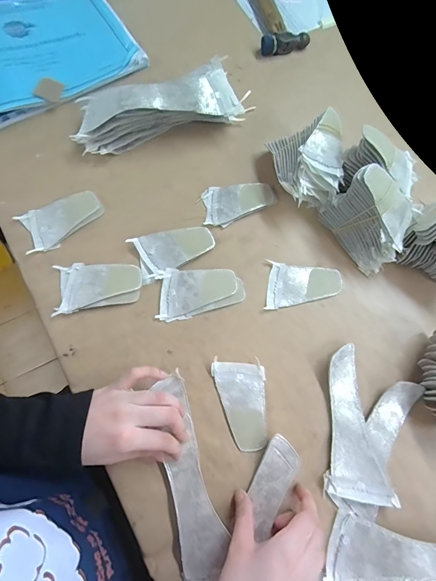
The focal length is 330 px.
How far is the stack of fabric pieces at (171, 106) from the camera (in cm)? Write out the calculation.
Edges: (69, 137), (234, 91)
Real size ~ 23.7 cm
Apparent size = sqrt((234 - 69)**2 + (137 - 91)**2) = 171 px
Distance from the camera = focal length * real size / apparent size = 330 * 23.7 / 171 = 45.7 cm
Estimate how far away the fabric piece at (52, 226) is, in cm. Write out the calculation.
Edges: (29, 234), (102, 205)
Real size ~ 10.3 cm
Apparent size = sqrt((102 - 29)**2 + (234 - 205)**2) = 79 px
Distance from the camera = focal length * real size / apparent size = 330 * 10.3 / 79 = 43.0 cm
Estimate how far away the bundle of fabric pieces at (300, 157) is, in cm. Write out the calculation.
Edges: (274, 168), (341, 128)
Real size ~ 10.2 cm
Apparent size = sqrt((341 - 274)**2 + (168 - 128)**2) = 78 px
Distance from the camera = focal length * real size / apparent size = 330 * 10.2 / 78 = 43.2 cm
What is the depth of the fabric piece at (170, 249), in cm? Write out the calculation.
Edges: (140, 260), (215, 243)
Real size ~ 9.9 cm
Apparent size = sqrt((215 - 140)**2 + (260 - 243)**2) = 77 px
Distance from the camera = focal length * real size / apparent size = 330 * 9.9 / 77 = 42.4 cm
